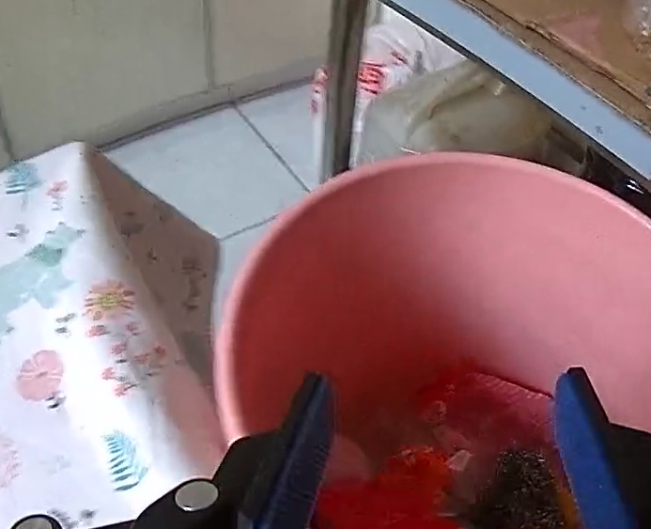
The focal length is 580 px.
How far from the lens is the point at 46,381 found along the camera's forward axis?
0.20 meters

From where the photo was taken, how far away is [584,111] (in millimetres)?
330

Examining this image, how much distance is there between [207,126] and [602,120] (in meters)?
0.88

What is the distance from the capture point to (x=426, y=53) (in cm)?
85.3

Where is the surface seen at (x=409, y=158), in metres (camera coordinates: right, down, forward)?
(0.039, -0.051, 0.271)

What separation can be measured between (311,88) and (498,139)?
0.71 m

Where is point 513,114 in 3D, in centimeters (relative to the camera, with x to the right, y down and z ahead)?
(17.8, -14.5, 52.2)

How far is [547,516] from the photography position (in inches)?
11.87

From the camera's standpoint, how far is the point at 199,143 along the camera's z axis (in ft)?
3.43

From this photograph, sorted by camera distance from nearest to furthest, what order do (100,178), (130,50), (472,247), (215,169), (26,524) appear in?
(26,524) < (100,178) < (472,247) < (130,50) < (215,169)

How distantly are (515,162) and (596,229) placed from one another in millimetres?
56

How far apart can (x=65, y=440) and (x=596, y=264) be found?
0.864 ft

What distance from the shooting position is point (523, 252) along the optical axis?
0.30 meters

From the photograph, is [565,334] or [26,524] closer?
[26,524]

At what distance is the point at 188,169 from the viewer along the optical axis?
100.4 cm

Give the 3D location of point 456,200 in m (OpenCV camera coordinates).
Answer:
(0.065, -0.032, 0.286)

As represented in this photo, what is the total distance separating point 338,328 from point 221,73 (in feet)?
2.83

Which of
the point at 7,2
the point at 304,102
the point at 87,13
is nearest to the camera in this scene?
the point at 7,2

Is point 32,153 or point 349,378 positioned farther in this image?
point 32,153

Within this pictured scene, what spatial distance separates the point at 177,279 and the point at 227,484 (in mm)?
260

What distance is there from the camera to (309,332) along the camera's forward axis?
0.883ft

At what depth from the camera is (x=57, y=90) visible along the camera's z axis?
87.0cm

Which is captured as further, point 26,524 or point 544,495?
point 544,495
